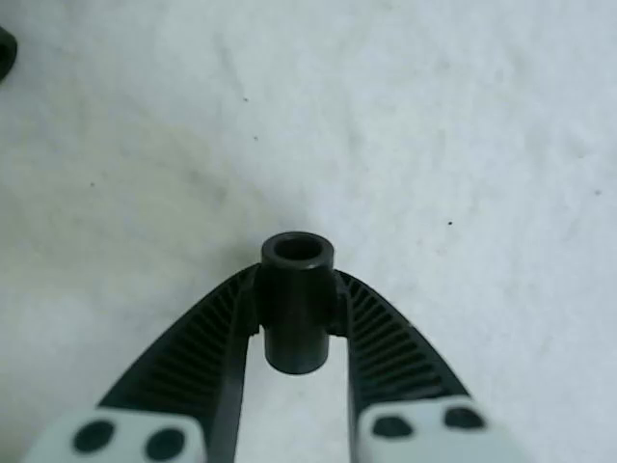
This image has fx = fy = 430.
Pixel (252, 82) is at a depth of 13.0 cm.
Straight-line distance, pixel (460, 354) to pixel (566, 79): 10.0 cm.
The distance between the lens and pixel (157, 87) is 12.7 cm.
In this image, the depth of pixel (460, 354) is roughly 15.7 cm.
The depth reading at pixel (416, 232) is 14.6 cm.
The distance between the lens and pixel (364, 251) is 14.5 cm.
